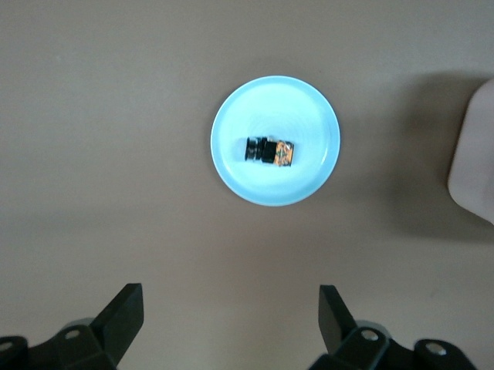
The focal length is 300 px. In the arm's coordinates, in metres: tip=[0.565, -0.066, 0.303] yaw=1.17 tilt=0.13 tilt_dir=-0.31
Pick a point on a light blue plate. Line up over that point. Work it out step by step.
Light blue plate: pixel (276, 107)
Going straight down, the gripper lands at: (240, 187)
Gap right in the image: about 0.056 m
Gap up in the image: about 0.117 m
Image right, in the arm's axes = (cos(yaw), sin(yaw)) = (cos(1.17), sin(1.17)) = (0.390, 0.921)
Image up, in the arm's axes = (-sin(yaw), cos(yaw)) = (-0.921, 0.390)
Move = gap right * image right + gap up * image up = 0.056 * (0.390, 0.921) + 0.117 * (-0.921, 0.390) = (-0.086, 0.097) m
Goal = tip + move = (0.565, -0.066) + (-0.086, 0.097) = (0.479, 0.031) m
Length of the move = sqrt((-0.086)^2 + 0.097^2) = 0.130 m
Already lined up (within 0.02 m)? 0.130 >= 0.02, so no
